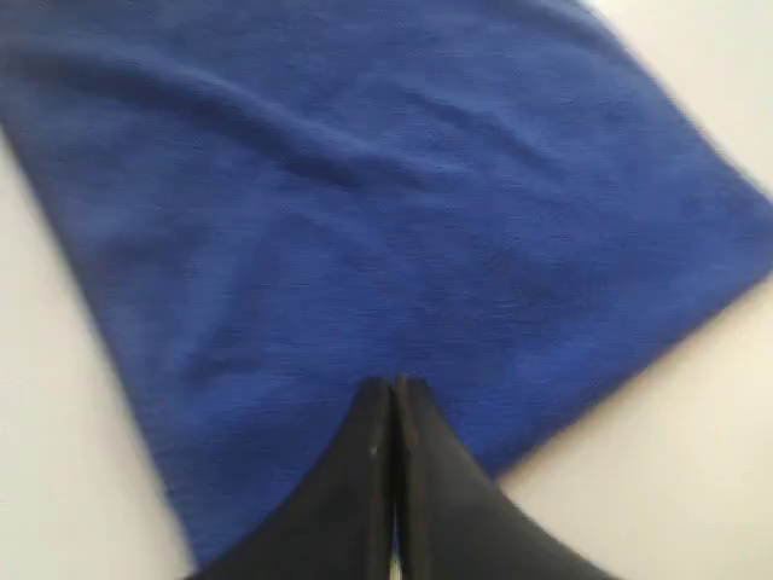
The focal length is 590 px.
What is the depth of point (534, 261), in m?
0.26
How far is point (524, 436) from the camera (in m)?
0.23
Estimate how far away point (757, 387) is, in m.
0.27
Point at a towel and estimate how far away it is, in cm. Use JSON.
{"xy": [364, 181], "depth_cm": 25.7}
